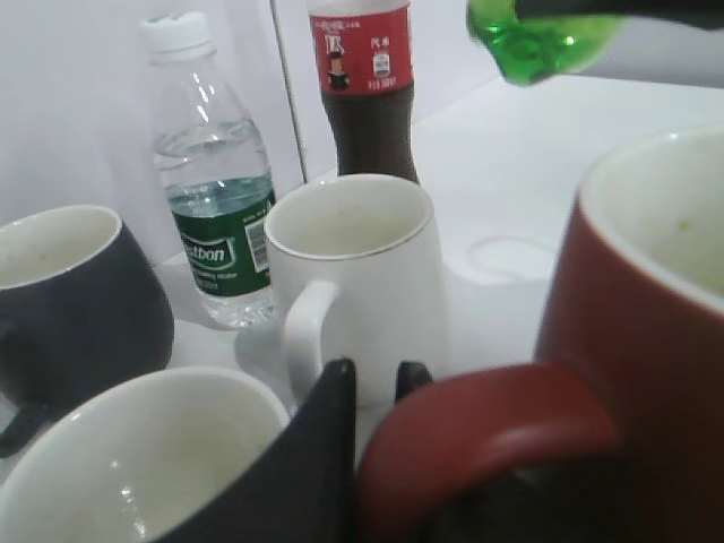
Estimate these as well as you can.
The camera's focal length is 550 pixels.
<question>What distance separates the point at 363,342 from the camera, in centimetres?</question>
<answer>23.9</answer>
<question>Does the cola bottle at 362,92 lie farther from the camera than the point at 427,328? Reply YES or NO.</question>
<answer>YES</answer>
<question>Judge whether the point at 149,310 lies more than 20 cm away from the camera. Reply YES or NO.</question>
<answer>YES</answer>
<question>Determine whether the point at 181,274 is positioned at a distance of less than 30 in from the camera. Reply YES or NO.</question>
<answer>YES</answer>
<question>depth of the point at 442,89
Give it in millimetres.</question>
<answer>587</answer>
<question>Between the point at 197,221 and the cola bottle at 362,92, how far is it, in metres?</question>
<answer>0.117</answer>
